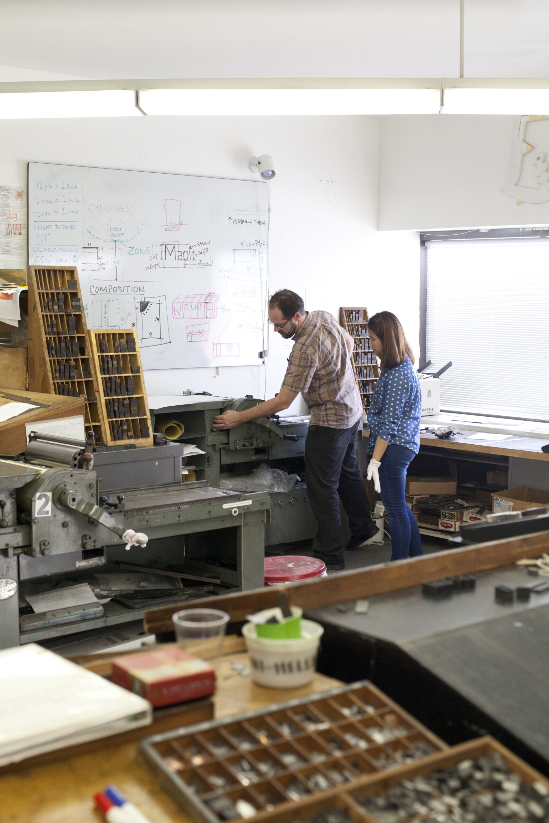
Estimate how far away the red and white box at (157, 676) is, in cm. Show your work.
Edges: (115, 683), (209, 663)
Physical size ≈ 14.1 cm
Size in the image = √((209 - 115)² + (683 - 663)²) = 96 px
Focal length ≈ 760 px
Distance = focal length · physical size / size in the image = 760 · 14.1 / 96 = 111.6 cm
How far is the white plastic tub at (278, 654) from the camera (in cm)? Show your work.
Edges: (242, 631), (323, 631)
Physical size ≈ 12.8 cm
Size in the image = 323 - 242 = 81 px
Distance = focal length · physical size / size in the image = 760 · 12.8 / 81 = 120.1 cm
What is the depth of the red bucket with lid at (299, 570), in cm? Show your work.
Edges: (264, 572), (325, 564)
Physical size ≈ 27.7 cm
Size in the image = √((325 - 264)² + (572 - 564)²) = 62 px
Distance = focal length · physical size / size in the image = 760 · 27.7 / 62 = 339.5 cm
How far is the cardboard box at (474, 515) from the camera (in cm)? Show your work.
Edges: (462, 516), (490, 512)
Physical size ≈ 17.6 cm
Size in the image = √((490 - 462)² + (516 - 512)²) = 28 px
Distance = focal length · physical size / size in the image = 760 · 17.6 / 28 = 477.7 cm
